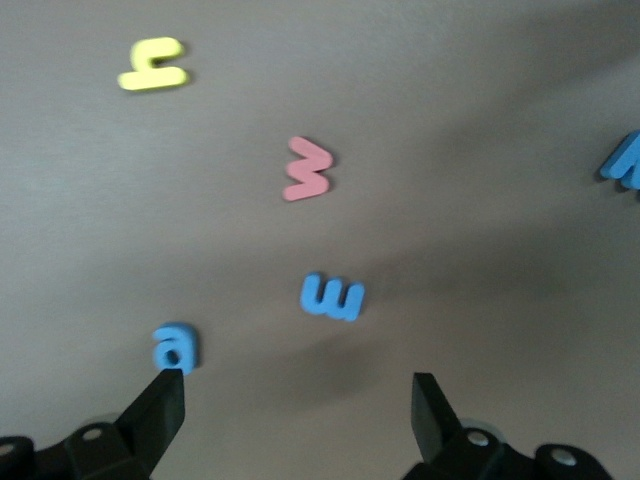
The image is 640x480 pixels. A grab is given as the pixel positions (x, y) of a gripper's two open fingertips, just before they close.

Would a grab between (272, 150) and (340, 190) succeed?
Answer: Yes

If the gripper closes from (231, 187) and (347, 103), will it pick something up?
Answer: No

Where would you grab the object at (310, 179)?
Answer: [[269, 164], [348, 178]]

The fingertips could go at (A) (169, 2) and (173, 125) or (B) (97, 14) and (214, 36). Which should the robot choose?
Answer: A

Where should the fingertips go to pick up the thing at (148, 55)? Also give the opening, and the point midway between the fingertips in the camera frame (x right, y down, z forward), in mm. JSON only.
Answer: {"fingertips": [[148, 19], [161, 110]], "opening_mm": 46, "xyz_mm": [-91, -96, 208]}

